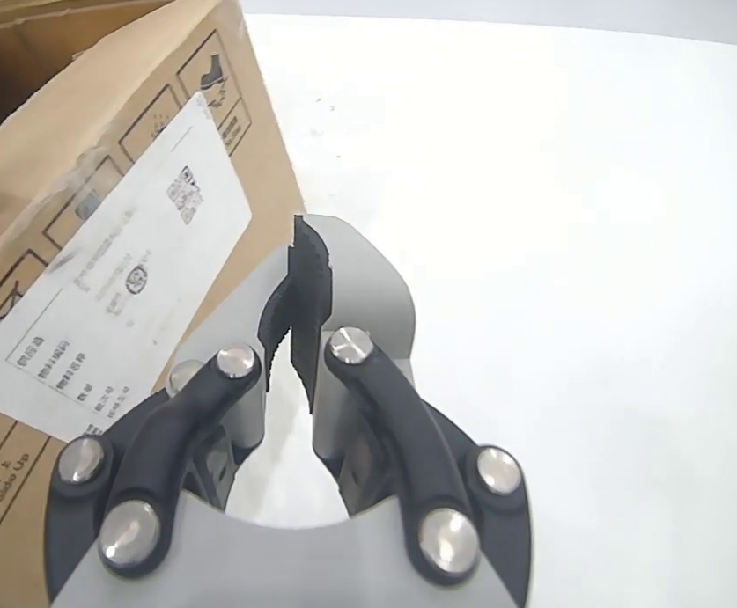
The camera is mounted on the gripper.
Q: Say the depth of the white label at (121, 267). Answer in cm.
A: Somewhere near 13.6 cm.
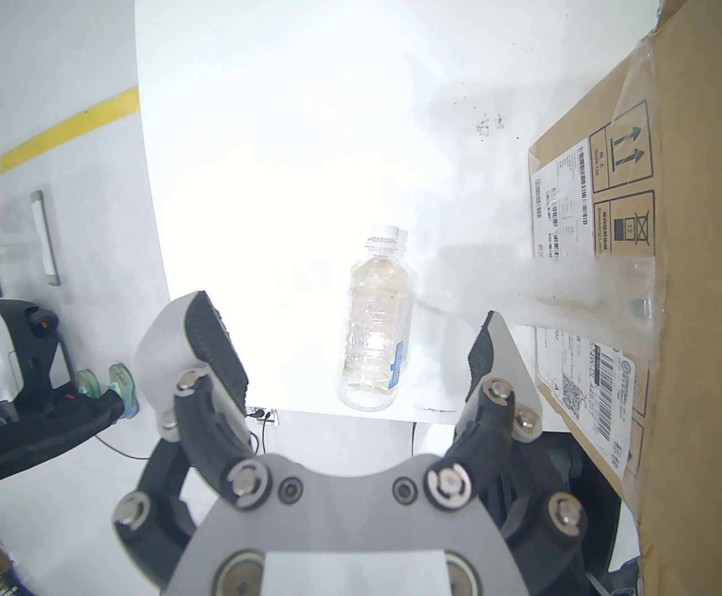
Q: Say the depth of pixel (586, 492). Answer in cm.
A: Somewhere near 61.2 cm.
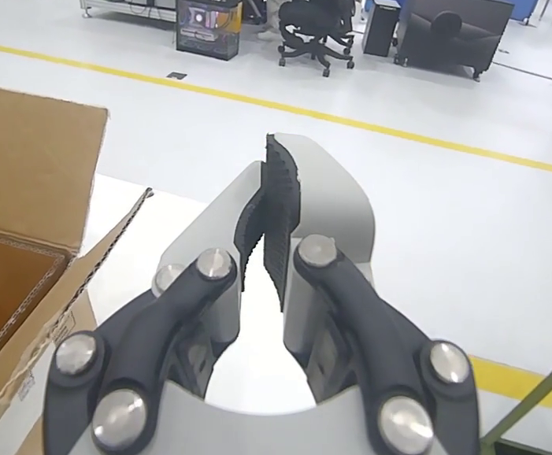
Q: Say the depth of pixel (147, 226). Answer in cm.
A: Somewhere near 56.8 cm.
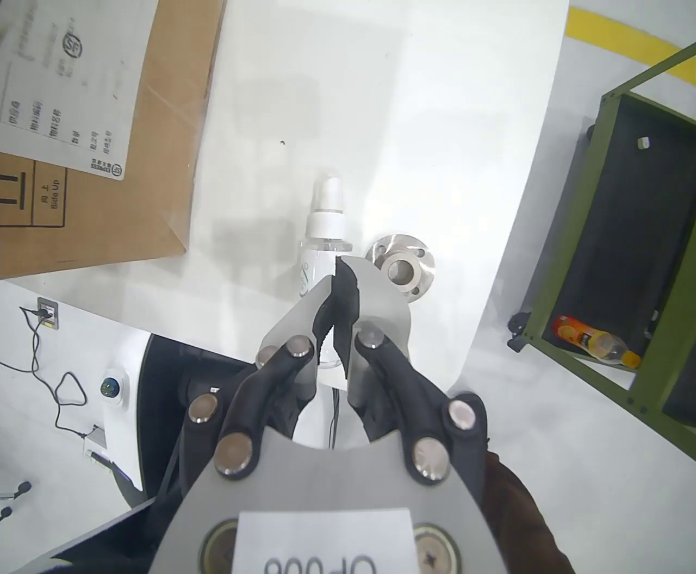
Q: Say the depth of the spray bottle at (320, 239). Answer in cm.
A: Somewhere near 18.6 cm.
